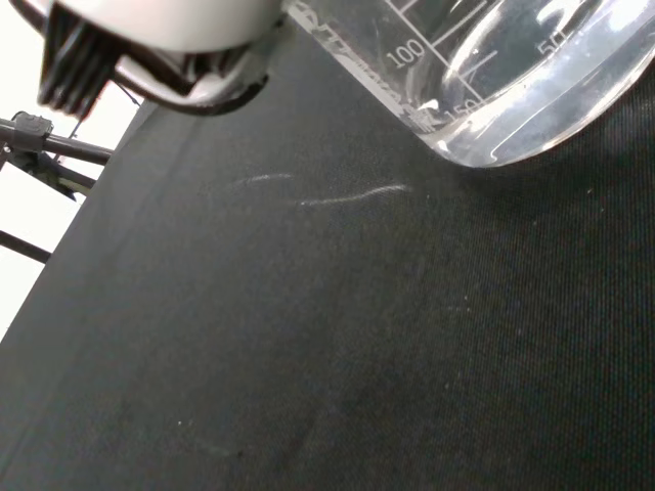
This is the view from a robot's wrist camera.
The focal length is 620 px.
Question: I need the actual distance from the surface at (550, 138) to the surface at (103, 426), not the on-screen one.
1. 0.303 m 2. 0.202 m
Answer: 2.

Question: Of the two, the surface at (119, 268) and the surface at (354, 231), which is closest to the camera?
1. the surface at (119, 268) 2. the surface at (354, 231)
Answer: 2.

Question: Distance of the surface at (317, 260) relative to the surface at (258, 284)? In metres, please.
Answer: 0.031 m

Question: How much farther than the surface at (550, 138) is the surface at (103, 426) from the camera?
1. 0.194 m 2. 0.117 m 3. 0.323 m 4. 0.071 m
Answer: 2.

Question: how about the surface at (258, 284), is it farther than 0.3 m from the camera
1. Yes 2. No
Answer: 2.

